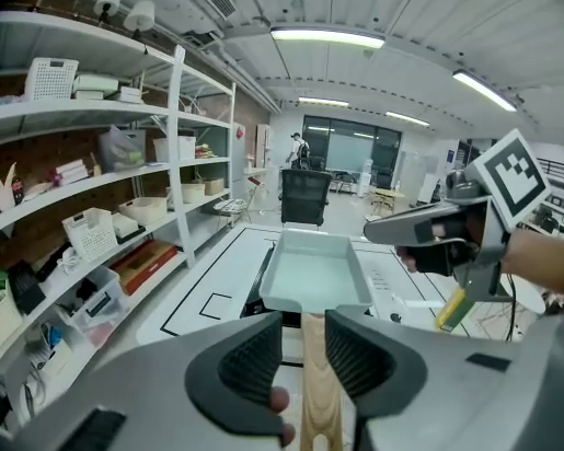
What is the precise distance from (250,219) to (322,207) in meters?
1.479

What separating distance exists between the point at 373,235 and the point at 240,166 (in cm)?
272.5

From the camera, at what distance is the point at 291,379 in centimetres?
21.3

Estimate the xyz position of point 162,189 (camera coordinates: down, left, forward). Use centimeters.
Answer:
(-43.9, 146.8, 182.2)

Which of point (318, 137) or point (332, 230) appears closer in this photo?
point (332, 230)

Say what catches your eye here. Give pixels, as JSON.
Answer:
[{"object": "shelves", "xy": [81, 113]}]

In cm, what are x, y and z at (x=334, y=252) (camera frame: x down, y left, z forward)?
(6.2, -12.0, 36.2)

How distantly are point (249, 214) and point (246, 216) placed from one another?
0.453 feet

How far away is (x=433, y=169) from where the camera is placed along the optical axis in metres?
4.154

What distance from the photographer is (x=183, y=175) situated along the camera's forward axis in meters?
2.155

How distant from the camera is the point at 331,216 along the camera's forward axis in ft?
11.104

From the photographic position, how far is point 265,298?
8.46 inches

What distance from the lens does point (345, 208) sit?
12.836 feet

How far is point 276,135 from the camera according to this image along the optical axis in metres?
4.953

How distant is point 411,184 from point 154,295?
22.126ft

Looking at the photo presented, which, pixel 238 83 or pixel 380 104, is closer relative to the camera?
pixel 238 83

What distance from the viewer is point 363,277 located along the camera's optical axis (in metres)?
0.255

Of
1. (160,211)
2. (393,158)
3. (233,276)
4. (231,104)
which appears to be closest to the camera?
(233,276)
